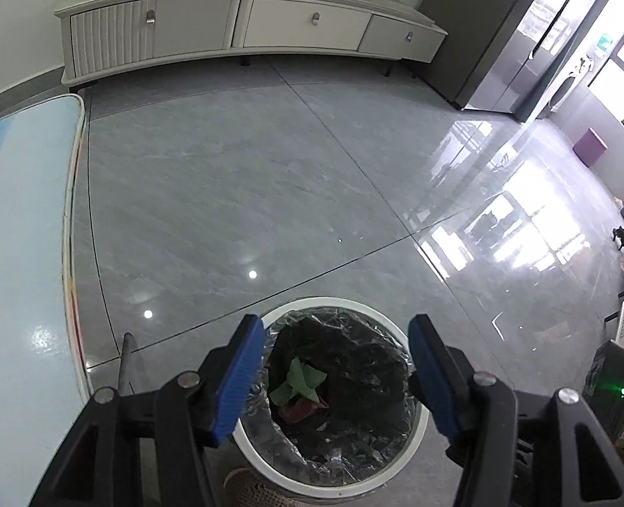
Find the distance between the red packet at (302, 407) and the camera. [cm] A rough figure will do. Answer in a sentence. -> From the lens, the red packet at (302, 407) is about 45 cm away.
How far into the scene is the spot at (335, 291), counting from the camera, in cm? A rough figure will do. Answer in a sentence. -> The spot at (335, 291) appears at a camera distance of 70 cm.
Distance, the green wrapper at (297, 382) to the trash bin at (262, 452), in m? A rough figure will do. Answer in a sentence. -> The straight-line distance between the green wrapper at (297, 382) and the trash bin at (262, 452) is 0.19 m.
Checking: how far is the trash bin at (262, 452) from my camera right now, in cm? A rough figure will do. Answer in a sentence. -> The distance between the lens and the trash bin at (262, 452) is 27 cm.
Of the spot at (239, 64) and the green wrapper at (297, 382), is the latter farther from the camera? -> no
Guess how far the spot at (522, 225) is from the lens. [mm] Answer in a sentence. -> From the viewpoint of this photo, the spot at (522, 225) is 1086 mm away.
